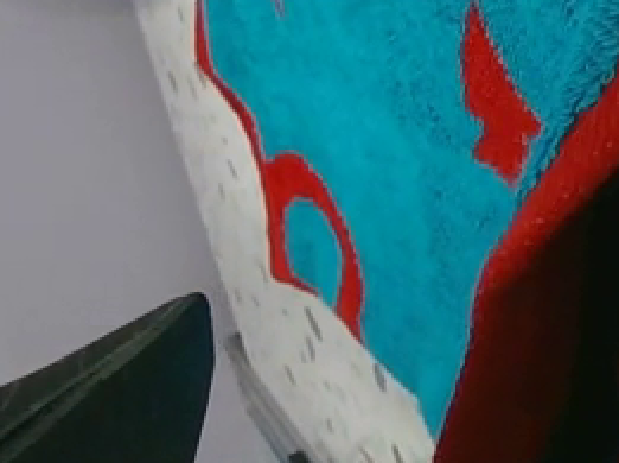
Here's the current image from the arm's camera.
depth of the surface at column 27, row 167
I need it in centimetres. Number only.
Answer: 75.5
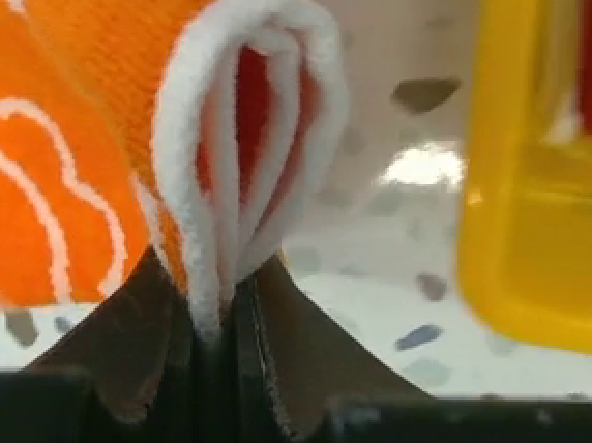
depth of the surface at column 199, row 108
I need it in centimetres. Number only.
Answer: 10.0
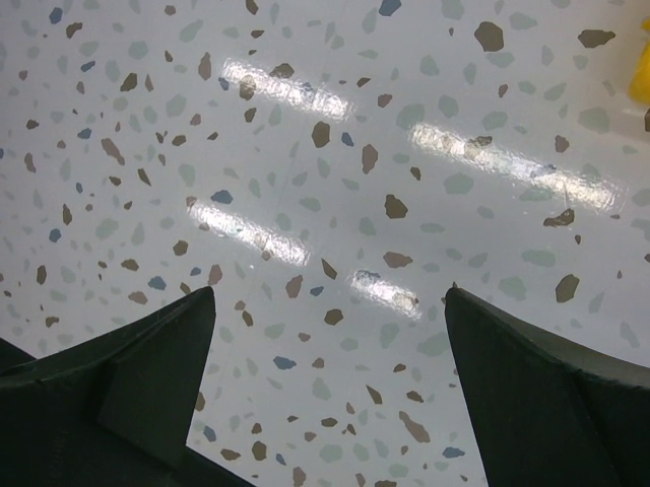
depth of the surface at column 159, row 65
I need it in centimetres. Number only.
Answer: 32.6
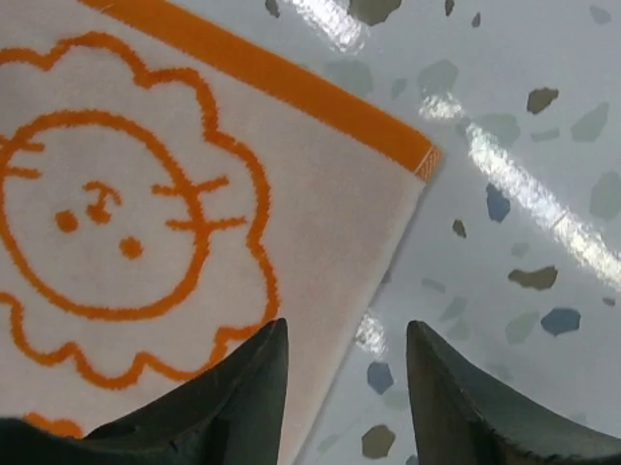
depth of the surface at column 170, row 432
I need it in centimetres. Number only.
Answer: 7.2
